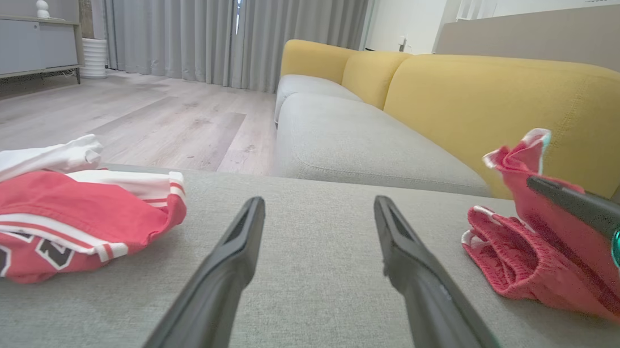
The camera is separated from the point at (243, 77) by 142.2 inches.
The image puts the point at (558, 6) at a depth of 46.9 inches.
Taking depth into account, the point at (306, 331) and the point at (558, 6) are 68.8 inches apart.
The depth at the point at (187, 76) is 139.3 inches.
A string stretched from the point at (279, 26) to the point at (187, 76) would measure 51.3 inches.
